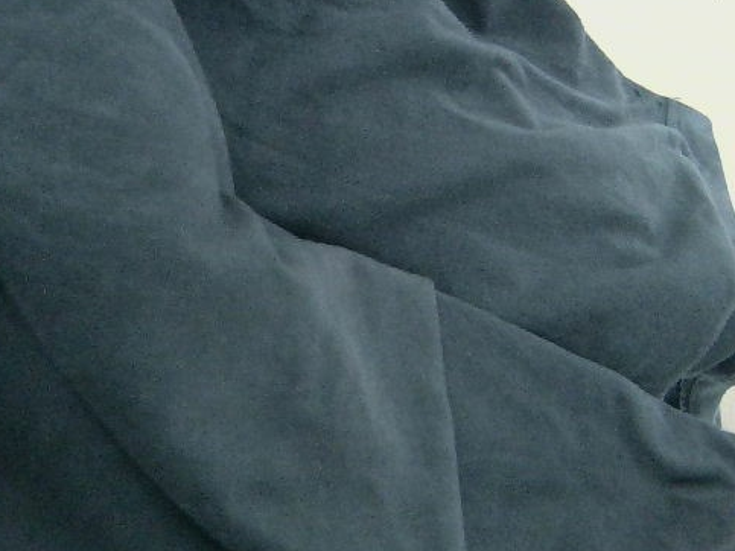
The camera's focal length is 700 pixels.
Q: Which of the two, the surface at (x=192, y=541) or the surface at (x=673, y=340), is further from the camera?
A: the surface at (x=673, y=340)
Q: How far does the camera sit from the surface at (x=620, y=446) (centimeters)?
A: 20.4 centimeters
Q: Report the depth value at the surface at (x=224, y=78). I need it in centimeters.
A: 19.6 centimeters
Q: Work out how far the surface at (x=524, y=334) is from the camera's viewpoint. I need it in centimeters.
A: 20.0 centimeters
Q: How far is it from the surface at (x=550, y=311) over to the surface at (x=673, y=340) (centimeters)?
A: 4.4 centimeters
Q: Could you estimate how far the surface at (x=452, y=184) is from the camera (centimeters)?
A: 20.6 centimeters
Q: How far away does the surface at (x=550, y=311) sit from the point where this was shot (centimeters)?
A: 20.8 centimeters
